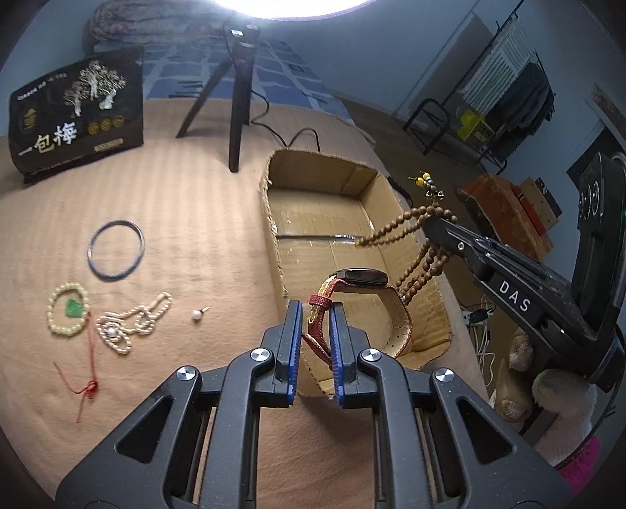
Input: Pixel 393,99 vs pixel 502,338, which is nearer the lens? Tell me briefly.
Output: Looks like pixel 502,338.
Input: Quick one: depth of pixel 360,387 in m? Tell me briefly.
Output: Estimated at 0.067 m.
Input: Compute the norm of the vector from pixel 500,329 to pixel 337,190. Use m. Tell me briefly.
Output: My estimate is 1.231 m.
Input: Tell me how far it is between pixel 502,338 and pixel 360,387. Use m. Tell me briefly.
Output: Approximately 1.357 m.
